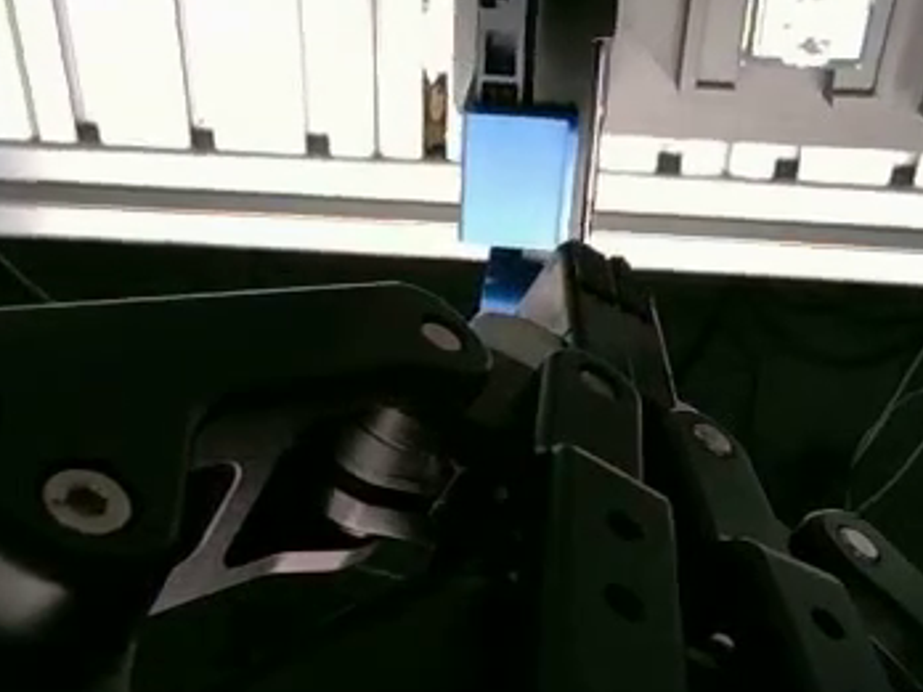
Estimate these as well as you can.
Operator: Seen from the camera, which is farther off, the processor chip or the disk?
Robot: processor chip
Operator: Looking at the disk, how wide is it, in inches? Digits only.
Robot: 0.8
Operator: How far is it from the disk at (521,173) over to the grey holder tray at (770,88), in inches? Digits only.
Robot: 6.6
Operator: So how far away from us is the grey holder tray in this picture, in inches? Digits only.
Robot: 12.9
